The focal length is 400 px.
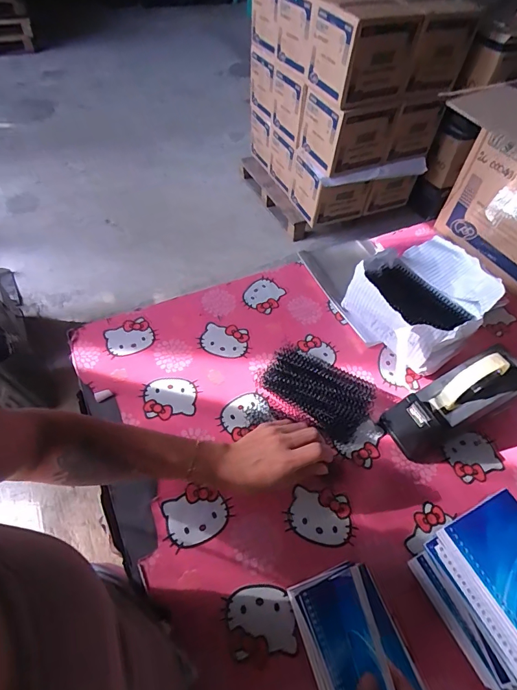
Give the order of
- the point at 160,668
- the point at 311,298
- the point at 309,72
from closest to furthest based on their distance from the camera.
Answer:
the point at 160,668, the point at 311,298, the point at 309,72

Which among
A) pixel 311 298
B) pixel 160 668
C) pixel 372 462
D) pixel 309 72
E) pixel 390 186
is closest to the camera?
pixel 160 668

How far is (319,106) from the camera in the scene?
1.993 m

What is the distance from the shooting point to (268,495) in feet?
1.753

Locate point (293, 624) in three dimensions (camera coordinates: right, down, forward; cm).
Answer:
(4.0, 31.9, 45.4)

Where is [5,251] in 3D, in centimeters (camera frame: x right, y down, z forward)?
(-135.8, -50.3, 213.2)

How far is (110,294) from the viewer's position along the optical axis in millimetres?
2010

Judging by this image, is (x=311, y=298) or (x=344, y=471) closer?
(x=344, y=471)

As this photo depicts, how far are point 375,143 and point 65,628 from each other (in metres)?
2.262

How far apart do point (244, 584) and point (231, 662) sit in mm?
74

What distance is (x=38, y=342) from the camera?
5.677ft

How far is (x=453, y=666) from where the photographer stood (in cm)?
44.2

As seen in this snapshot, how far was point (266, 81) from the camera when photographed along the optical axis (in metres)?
2.462

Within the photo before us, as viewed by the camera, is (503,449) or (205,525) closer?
(205,525)

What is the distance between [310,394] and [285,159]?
2353 millimetres

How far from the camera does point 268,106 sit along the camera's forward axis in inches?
95.80

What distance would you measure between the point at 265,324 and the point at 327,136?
158.7 cm

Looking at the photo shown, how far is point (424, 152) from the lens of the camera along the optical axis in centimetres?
213.7

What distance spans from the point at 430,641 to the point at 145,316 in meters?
0.614

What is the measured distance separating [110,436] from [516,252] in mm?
811

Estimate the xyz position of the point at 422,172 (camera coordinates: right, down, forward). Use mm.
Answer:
(930, -977, 2247)

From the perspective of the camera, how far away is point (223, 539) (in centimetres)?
50.3
